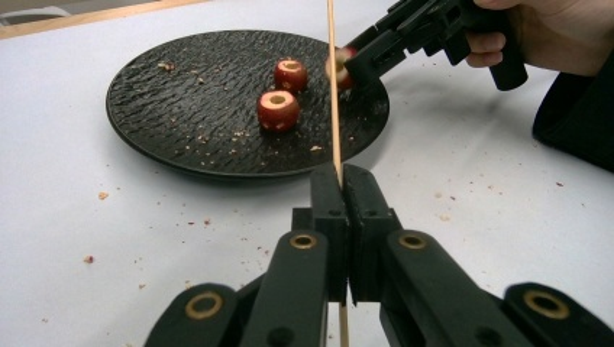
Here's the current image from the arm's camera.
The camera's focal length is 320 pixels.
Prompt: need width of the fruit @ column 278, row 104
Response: I'd say 2.8 cm.

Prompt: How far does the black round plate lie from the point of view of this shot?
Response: That's 24.8 cm.

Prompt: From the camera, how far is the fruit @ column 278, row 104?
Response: Depth: 21.6 cm.

